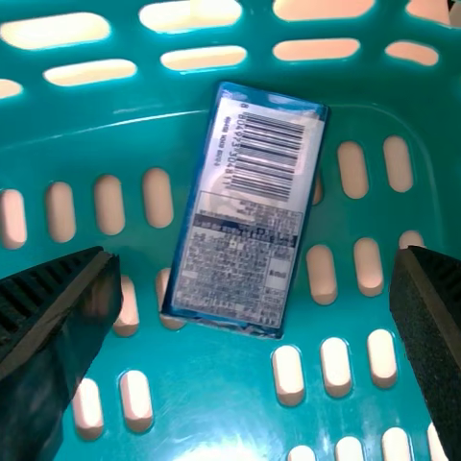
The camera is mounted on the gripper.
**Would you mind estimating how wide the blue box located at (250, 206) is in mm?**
37 mm

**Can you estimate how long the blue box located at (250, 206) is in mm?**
76 mm

